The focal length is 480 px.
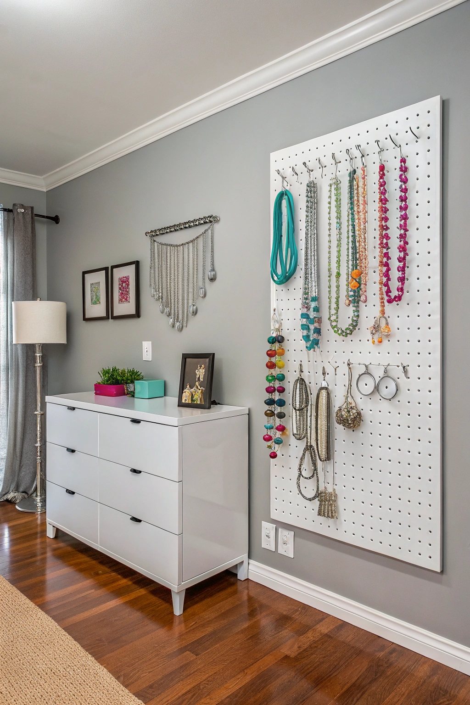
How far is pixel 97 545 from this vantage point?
2461mm

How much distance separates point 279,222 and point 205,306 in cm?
63

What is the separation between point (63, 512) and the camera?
273 cm

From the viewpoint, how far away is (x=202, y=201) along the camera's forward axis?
8.41 ft

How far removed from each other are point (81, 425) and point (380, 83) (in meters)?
2.11

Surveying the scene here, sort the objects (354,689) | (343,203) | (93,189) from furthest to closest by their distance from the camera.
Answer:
(93,189)
(343,203)
(354,689)

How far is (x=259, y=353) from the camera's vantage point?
2.29 m

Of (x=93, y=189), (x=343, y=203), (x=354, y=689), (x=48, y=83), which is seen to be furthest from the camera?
(x=93, y=189)

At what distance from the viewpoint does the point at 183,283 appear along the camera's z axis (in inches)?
105

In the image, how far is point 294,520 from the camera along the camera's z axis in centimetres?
214

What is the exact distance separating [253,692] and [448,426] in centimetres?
110

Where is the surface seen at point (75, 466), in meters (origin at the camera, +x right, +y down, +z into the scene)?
(-0.87, 0.62, 2.64)

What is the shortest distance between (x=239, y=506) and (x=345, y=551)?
1.77ft

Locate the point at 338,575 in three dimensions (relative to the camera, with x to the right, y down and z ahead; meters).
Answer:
(0.43, 0.92, 2.00)

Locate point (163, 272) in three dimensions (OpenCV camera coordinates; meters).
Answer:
(-0.41, -0.46, 2.79)

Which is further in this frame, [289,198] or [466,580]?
[289,198]

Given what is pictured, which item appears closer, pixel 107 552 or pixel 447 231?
pixel 447 231

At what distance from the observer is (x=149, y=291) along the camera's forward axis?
9.53 feet

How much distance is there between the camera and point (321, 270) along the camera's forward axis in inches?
80.6

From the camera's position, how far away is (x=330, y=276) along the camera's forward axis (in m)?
2.01

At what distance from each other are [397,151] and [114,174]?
6.61 ft

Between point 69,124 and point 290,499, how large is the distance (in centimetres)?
241

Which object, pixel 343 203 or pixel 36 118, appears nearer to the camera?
pixel 343 203
